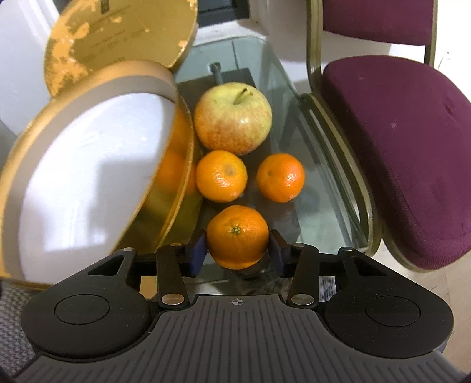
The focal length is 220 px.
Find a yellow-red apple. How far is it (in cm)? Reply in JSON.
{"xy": [232, 118], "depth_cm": 19.0}
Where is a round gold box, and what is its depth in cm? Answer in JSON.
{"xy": [176, 188], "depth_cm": 16.5}
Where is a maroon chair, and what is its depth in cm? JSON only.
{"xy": [397, 153], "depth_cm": 21.8}
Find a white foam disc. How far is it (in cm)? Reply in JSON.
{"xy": [88, 176], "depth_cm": 24.4}
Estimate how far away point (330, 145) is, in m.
0.279
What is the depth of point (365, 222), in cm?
23.3
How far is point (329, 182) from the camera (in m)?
0.248
